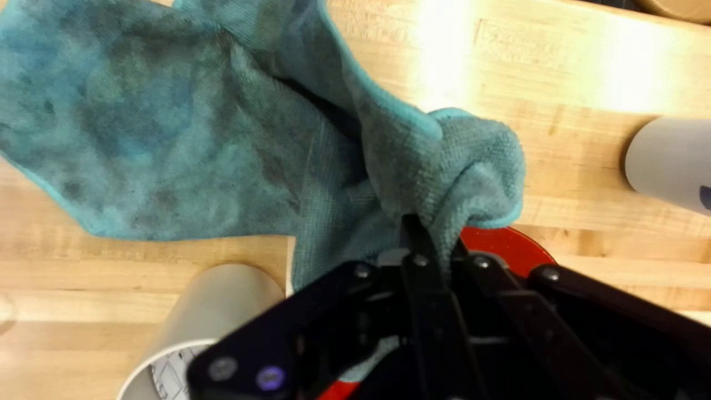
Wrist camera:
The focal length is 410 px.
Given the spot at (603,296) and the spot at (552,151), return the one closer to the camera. spot at (603,296)
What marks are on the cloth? Dark, blotchy stains
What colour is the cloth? Teal blue
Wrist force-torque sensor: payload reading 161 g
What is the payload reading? The payload reading is 161 g.
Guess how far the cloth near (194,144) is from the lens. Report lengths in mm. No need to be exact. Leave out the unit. 281
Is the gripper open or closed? The gripper is closed, pinching the cloth.
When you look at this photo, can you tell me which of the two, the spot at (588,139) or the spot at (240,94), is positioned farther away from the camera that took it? spot at (588,139)
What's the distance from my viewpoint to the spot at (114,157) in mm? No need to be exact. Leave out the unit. 279
